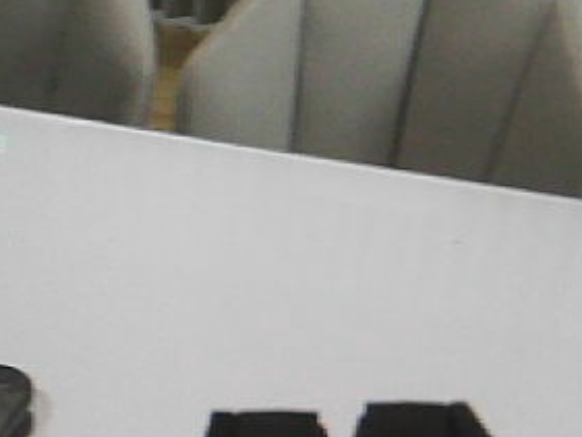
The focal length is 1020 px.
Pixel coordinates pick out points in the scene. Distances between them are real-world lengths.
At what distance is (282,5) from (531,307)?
0.577m

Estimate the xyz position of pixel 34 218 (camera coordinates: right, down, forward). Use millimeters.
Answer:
(-185, 0, 740)

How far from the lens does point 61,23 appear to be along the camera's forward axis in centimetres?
118.0

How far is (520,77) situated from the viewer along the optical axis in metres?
1.110

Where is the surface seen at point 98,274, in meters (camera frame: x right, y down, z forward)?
(-0.126, 0.037, 0.672)

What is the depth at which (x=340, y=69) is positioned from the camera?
1174 millimetres

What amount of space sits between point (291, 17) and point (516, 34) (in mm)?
253

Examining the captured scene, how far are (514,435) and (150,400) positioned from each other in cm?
19.8

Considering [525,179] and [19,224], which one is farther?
[525,179]

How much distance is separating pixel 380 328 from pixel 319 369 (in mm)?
68

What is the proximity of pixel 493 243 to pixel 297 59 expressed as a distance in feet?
1.511

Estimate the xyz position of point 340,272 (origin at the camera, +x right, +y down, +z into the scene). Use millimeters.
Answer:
(35, 38, 711)

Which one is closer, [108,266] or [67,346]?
[67,346]

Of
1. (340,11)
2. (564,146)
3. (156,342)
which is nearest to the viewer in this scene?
(156,342)

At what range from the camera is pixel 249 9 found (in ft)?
3.732

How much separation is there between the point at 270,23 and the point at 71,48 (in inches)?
8.96

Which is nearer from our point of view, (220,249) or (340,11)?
(220,249)

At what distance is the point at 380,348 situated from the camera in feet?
2.049

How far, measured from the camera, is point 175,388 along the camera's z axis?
22.14 inches

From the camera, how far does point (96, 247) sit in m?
0.709

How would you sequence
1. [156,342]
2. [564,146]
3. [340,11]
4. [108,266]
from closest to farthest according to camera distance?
1. [156,342]
2. [108,266]
3. [564,146]
4. [340,11]

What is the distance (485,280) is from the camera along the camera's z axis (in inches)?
28.50

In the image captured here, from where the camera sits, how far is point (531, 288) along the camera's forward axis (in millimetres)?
717
